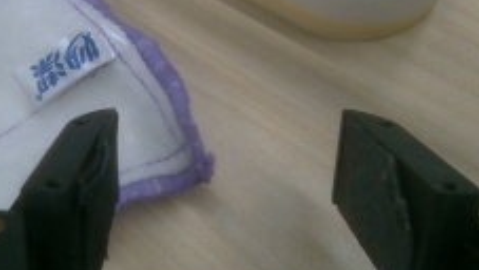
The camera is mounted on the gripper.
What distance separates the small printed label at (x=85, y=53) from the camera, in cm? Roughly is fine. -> ~13 cm
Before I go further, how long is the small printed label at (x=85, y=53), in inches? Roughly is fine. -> ~1 in
